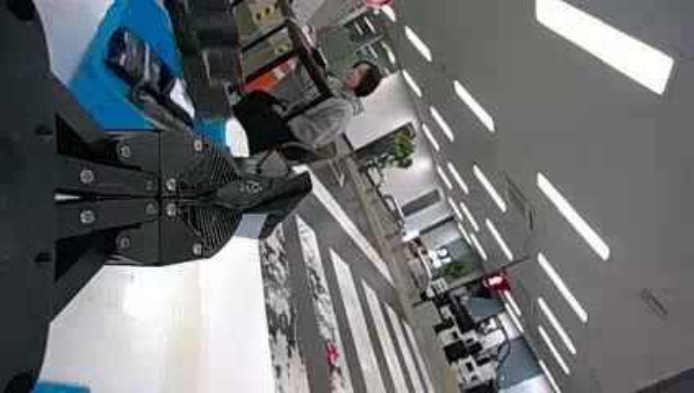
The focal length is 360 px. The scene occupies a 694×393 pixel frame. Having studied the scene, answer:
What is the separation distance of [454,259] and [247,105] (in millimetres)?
7748

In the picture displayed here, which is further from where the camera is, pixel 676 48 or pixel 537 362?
pixel 537 362

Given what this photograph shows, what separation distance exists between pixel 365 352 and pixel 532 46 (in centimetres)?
328.3

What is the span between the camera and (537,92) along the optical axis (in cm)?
358.9

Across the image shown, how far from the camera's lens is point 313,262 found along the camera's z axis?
10.825ft

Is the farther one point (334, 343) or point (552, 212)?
point (552, 212)

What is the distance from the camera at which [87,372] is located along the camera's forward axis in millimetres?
299

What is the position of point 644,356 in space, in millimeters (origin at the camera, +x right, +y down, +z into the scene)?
(3534, 1958, 4280)

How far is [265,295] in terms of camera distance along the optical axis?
7.229ft

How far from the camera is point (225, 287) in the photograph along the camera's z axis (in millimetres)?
536

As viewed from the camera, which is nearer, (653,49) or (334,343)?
(653,49)

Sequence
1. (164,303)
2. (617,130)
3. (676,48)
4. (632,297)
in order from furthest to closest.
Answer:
(632,297)
(617,130)
(676,48)
(164,303)

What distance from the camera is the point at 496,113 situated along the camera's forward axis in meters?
4.904

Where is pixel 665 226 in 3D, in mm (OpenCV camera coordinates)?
(2434, 249, 2744)

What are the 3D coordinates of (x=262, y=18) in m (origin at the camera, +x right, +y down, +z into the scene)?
(-1.462, -2.866, 5.751)

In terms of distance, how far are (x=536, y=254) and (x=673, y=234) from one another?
3866 millimetres

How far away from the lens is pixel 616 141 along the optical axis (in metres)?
2.791

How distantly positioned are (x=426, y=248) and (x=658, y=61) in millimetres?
7447

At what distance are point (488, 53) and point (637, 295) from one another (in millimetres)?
3121

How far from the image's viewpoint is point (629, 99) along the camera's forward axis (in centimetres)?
242.8

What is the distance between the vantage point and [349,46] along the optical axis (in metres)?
8.332

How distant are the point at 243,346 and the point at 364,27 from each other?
8.796m

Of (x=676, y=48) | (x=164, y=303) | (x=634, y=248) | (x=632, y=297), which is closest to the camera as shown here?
(x=164, y=303)
